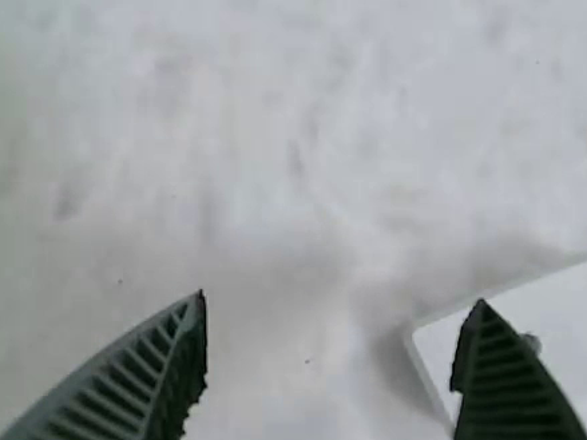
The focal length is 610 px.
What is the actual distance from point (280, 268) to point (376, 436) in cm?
4.5

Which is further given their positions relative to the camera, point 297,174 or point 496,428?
point 297,174

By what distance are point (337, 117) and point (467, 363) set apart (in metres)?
0.071

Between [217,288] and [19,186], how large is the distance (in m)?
0.061

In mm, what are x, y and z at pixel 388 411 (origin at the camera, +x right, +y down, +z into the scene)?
(22, 45, 150)

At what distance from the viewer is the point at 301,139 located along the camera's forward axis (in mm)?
156

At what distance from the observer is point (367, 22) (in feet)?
0.517

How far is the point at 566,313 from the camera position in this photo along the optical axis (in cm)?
14.2

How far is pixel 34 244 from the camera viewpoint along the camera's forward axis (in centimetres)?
15.6

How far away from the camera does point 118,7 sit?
16.1 cm

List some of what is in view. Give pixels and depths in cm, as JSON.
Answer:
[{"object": "plug", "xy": [582, 331], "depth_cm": 14.2}]

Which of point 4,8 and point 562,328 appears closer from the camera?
point 562,328

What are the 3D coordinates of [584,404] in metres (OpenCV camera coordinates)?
(0.062, 0.039, 0.140)

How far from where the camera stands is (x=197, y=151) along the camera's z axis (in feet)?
0.514

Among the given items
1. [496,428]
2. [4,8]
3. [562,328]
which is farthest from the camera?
[4,8]

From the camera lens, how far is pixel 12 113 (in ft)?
0.525

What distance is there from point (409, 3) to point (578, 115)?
1.93 inches

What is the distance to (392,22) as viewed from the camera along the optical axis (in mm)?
157
